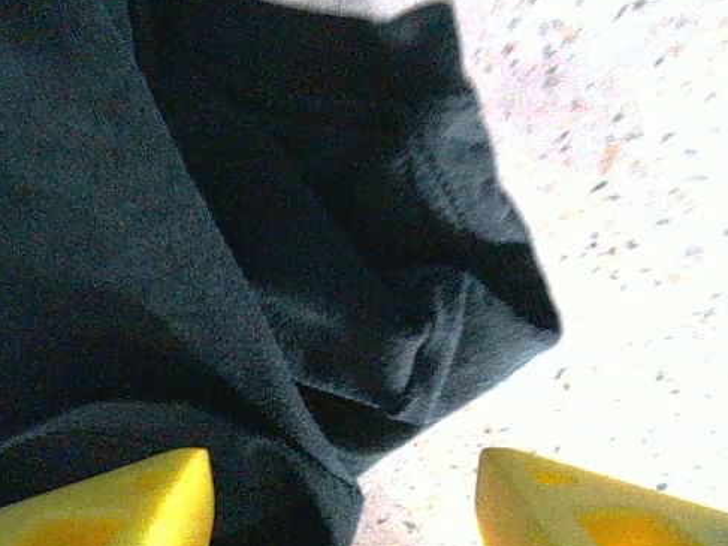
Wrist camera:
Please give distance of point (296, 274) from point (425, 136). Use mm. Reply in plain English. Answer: From point (296, 274) to point (425, 136) it is 44mm.
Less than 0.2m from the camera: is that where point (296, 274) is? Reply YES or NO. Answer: YES
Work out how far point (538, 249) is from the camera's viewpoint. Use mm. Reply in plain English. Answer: From the viewpoint of this photo, point (538, 249) is 157mm away.
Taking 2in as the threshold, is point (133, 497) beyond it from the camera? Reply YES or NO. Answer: YES
